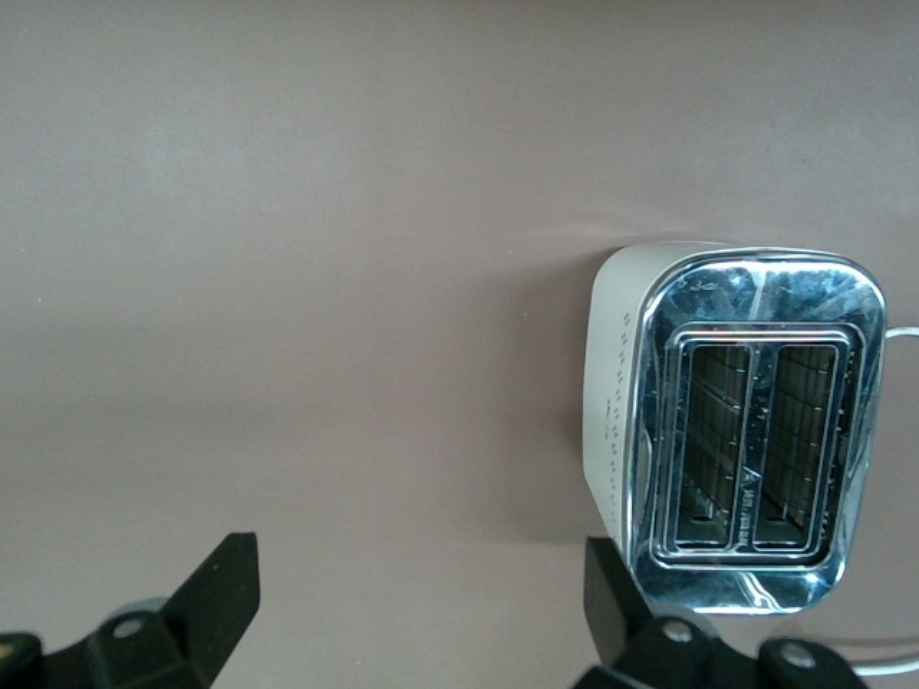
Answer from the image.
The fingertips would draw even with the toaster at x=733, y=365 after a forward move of 7.7 inches.
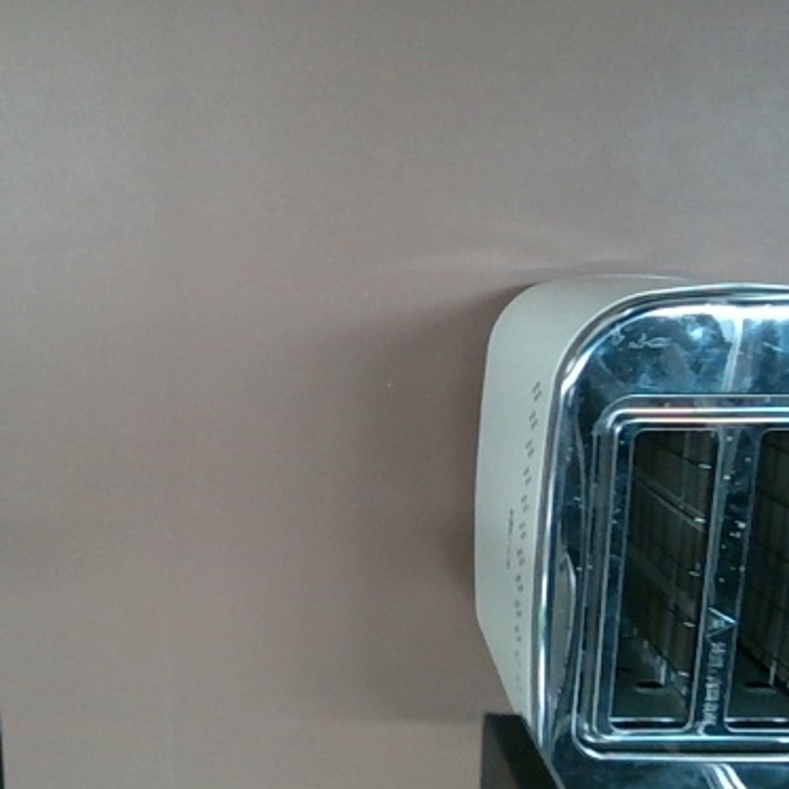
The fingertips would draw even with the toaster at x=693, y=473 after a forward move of 7.7 inches.
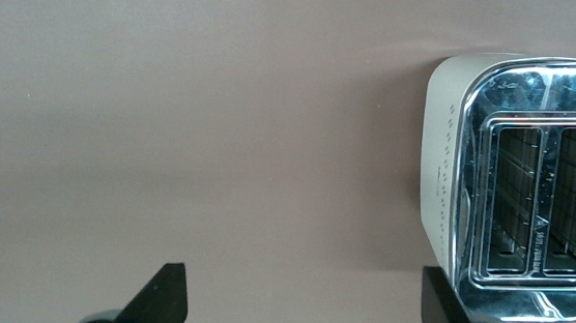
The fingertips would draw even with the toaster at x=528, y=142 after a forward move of 7.7 inches.
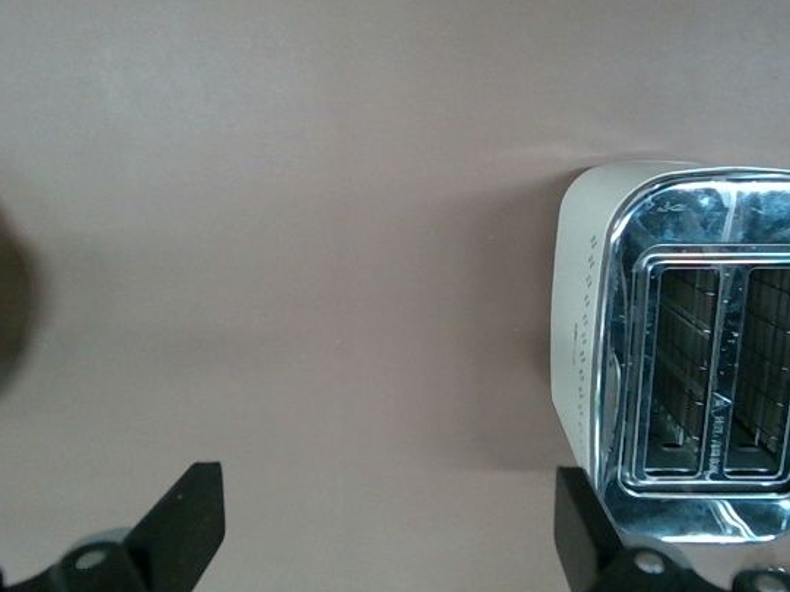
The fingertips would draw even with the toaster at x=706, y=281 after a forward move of 7.4 inches.
